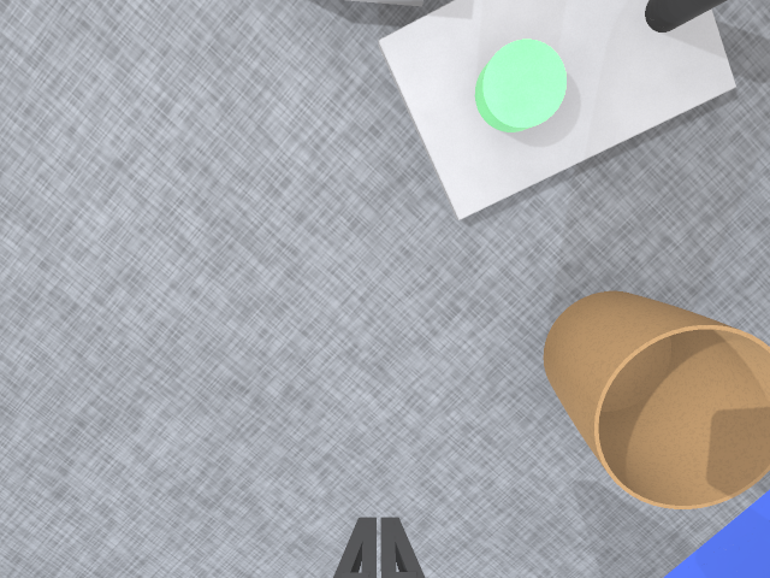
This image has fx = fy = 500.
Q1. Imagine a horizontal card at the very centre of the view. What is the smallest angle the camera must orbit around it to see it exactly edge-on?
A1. 78°

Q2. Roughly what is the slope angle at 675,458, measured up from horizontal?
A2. 87°

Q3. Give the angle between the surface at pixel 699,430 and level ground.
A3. 87°

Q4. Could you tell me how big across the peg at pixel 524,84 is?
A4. 3.8 centimetres

